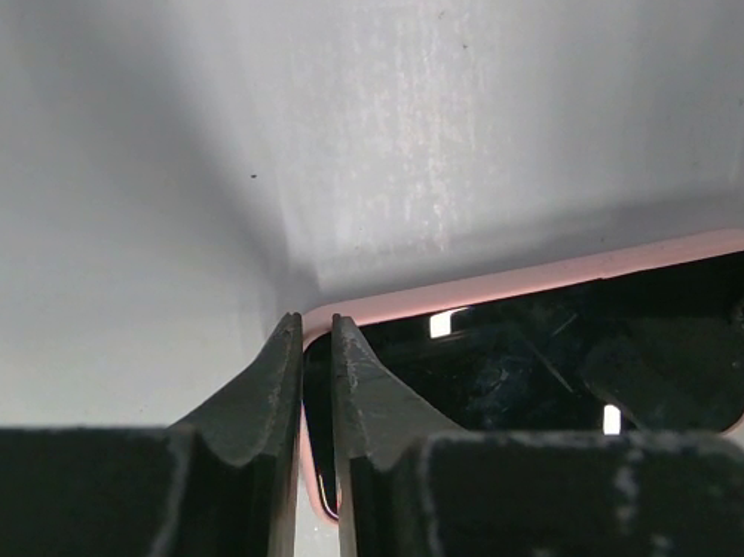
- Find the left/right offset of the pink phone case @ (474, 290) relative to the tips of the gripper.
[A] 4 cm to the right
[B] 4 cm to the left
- A
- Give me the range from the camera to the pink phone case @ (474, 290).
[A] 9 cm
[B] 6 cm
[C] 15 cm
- C
